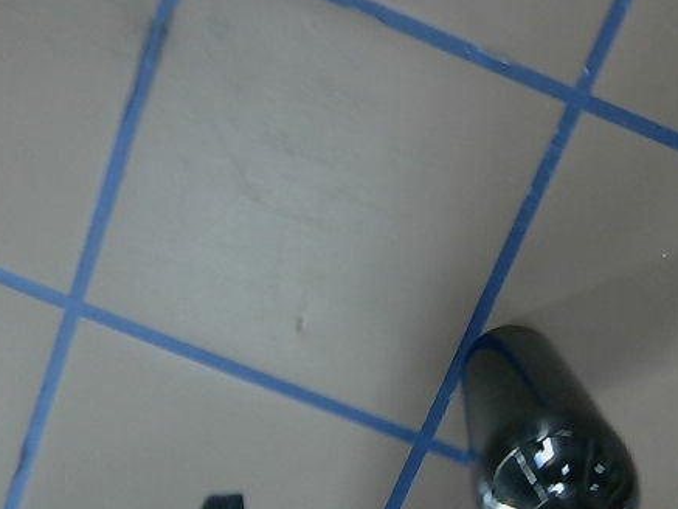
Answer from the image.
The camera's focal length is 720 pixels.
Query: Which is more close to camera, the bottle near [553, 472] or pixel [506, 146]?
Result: the bottle near [553, 472]
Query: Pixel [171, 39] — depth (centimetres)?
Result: 42.9 cm
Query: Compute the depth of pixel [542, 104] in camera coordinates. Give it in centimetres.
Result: 41.0 cm
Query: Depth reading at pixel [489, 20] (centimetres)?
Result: 40.3 cm
